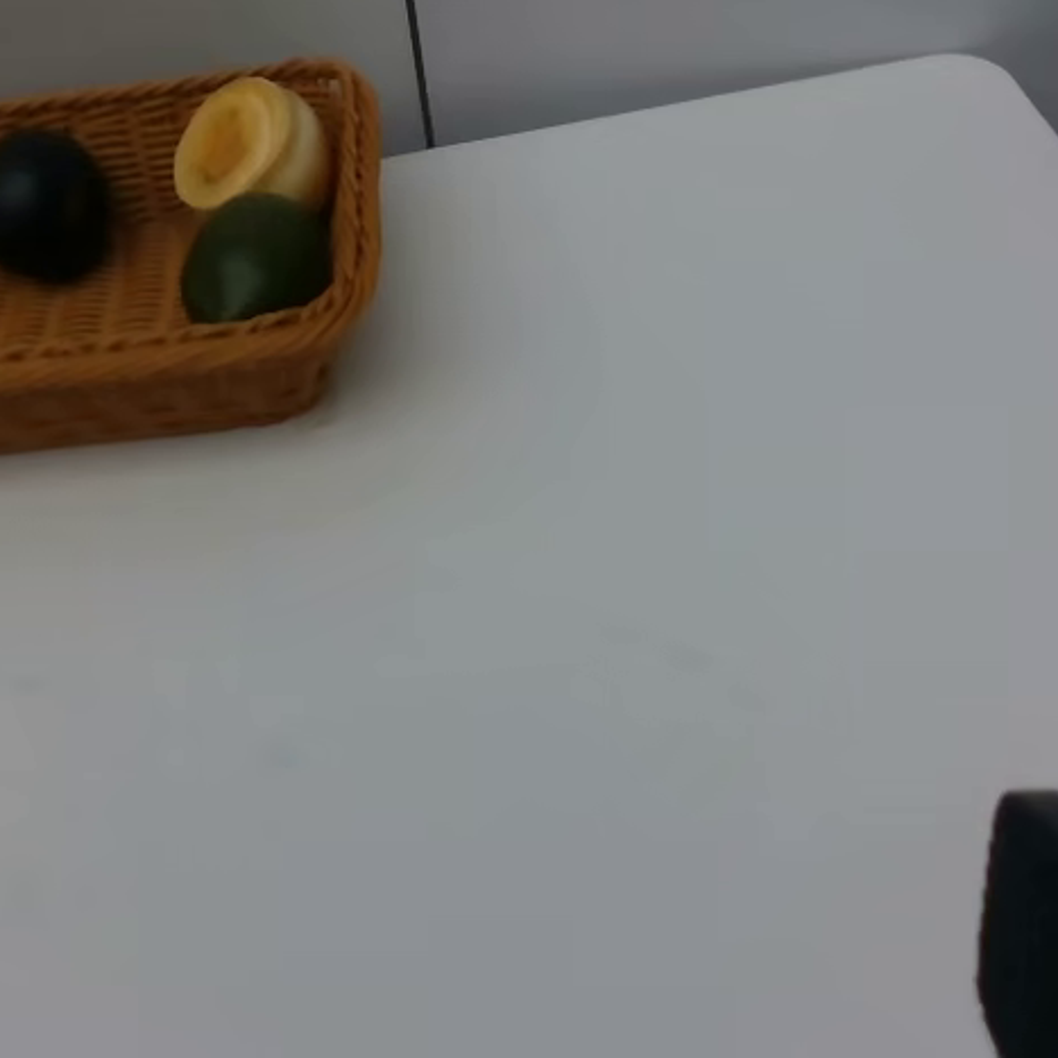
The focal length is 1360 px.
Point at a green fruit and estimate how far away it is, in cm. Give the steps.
Position in the image: (259, 259)
Opposite edges: (186, 262), (330, 249)
Size in the image = sqrt((330 - 186)**2 + (262 - 249)**2) = 145 px
Real size ~ 5.6 cm
Depth = focal length * real size / size in the image = 1360 * 5.6 / 145 = 52.5 cm
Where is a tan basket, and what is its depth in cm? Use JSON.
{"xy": [16, 365], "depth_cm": 49.3}
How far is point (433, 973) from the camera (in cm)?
38.5
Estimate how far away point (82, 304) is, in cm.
62.3
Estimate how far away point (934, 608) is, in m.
0.44
